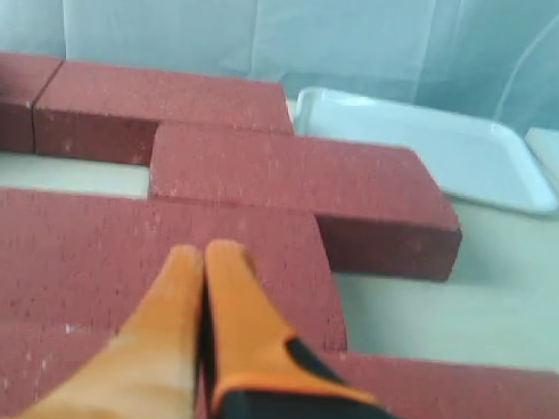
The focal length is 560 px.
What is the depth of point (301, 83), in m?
0.720
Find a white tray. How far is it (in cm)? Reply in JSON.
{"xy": [478, 159], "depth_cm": 61.7}
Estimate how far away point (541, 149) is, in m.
0.652
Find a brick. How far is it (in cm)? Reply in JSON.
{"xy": [387, 222], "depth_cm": 41.1}
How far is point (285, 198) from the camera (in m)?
0.420
